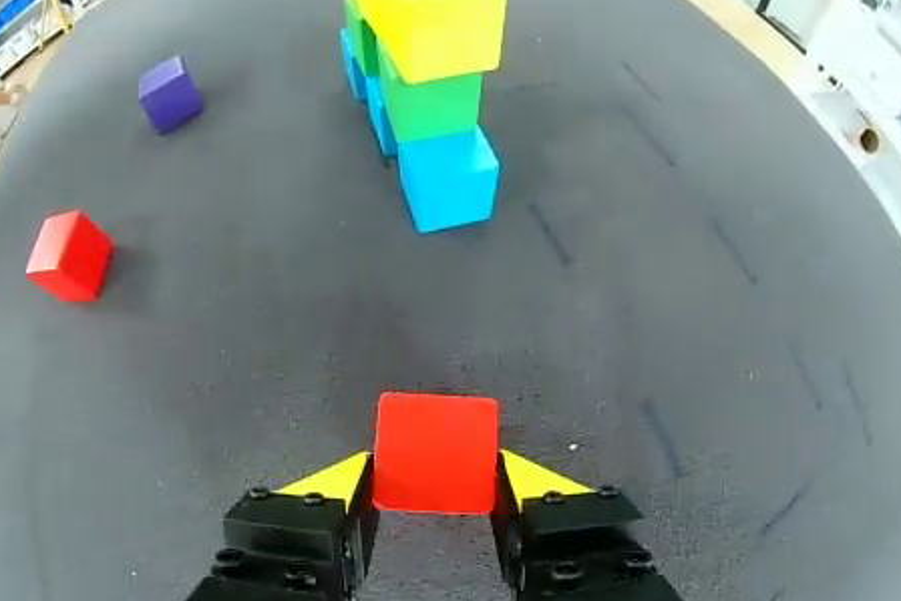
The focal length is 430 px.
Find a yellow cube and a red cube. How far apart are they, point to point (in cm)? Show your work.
Yellow cube: pixel (433, 5), depth ≈ 9.0 cm
Red cube: pixel (433, 439), depth ≈ 9.9 cm
Difference across the image ≈ 11.0 cm
Depth difference = 9.9 - 9.0 = 0.9 cm
Straight-line distance = √(difference across the image² + depth difference²) = √(11.0² + 0.9²) = 11.0 cm
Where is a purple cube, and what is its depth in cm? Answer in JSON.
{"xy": [165, 87], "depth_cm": 16.9}
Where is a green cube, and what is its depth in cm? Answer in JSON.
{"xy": [439, 107], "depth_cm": 12.9}
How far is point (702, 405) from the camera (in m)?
0.133
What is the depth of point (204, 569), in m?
0.105
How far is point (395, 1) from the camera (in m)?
0.094
